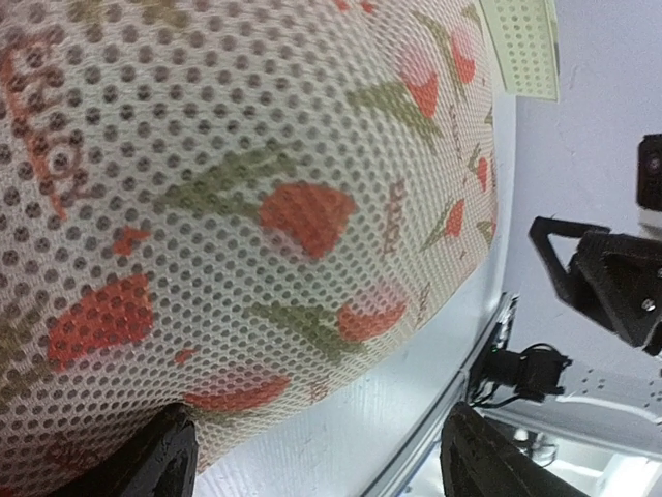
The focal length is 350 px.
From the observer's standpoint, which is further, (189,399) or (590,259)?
(590,259)

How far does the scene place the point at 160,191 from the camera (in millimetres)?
62

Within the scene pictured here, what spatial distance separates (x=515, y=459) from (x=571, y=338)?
73.0cm

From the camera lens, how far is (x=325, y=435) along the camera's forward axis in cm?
20.8

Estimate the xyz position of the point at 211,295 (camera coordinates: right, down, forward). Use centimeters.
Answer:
(-2.6, 1.2, 7.8)

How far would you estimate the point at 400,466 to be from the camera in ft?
1.055

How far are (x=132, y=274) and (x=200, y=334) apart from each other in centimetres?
2.4

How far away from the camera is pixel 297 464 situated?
18.9 cm

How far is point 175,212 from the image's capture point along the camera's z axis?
67 mm

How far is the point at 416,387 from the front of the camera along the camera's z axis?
330 mm

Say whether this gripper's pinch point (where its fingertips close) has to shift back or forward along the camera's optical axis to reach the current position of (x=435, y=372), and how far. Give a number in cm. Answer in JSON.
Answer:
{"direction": "forward", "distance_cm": 27.9}

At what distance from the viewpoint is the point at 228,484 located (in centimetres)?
14.5

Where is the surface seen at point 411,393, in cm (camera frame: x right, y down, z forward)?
(8.8, 15.0, 32.3)

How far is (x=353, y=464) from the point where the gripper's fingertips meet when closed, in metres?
0.207

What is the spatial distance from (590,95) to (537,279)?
370 millimetres

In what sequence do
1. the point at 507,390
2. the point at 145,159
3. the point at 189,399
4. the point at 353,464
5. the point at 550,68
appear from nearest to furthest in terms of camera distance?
the point at 145,159 < the point at 189,399 < the point at 353,464 < the point at 550,68 < the point at 507,390

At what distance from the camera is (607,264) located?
15.5cm

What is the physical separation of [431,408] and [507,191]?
0.366 m

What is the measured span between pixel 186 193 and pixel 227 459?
0.452ft

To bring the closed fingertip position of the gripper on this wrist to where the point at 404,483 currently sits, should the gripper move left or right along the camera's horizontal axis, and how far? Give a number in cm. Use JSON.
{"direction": "right", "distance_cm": 9.7}

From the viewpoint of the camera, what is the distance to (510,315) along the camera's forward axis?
643mm

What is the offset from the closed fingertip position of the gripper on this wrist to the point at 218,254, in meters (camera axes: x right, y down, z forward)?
(-0.022, -0.050, -0.016)

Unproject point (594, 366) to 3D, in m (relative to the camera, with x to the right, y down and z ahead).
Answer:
(0.576, 0.260, 0.564)

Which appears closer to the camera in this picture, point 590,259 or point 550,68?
point 590,259

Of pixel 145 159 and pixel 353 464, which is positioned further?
pixel 353 464

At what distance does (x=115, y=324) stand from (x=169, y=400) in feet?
0.097

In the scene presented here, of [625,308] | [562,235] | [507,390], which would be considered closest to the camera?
[625,308]
